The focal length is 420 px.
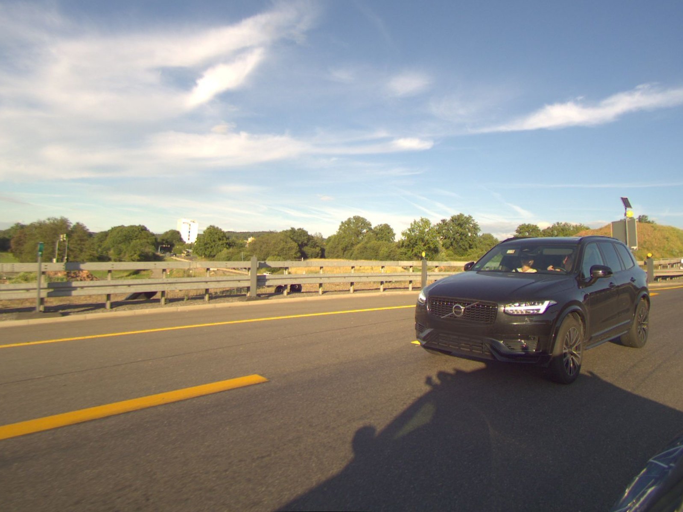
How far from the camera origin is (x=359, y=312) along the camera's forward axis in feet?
33.8

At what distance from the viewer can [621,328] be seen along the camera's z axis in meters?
6.07

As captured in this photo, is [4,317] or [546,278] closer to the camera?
[546,278]

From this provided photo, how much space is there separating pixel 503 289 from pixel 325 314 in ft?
17.3

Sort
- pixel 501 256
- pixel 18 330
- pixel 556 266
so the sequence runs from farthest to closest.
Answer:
pixel 18 330
pixel 501 256
pixel 556 266

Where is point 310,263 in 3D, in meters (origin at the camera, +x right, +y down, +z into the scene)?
(-1.04, 0.25, 13.89)

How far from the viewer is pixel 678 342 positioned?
7.43 meters

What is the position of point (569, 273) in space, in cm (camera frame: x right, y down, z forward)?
(301, 22, 575)

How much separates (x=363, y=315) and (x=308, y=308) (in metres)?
1.65

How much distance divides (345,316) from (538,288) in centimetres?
510

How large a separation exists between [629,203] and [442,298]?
21681 mm

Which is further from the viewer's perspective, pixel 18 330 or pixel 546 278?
pixel 18 330

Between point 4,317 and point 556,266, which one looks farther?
point 4,317

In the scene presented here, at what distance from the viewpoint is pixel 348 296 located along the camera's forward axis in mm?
13871

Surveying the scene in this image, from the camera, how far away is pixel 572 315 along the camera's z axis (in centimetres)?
514

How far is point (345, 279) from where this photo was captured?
14.5 metres

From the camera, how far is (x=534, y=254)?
730 centimetres

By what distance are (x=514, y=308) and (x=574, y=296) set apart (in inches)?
26.2

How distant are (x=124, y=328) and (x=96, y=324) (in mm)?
845

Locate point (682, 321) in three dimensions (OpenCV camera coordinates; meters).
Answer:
(7.37, 1.37, 9.54)

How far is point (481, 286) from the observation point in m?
5.37

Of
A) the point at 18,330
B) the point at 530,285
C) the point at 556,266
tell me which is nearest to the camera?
the point at 530,285

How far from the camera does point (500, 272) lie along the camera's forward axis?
19.8 ft
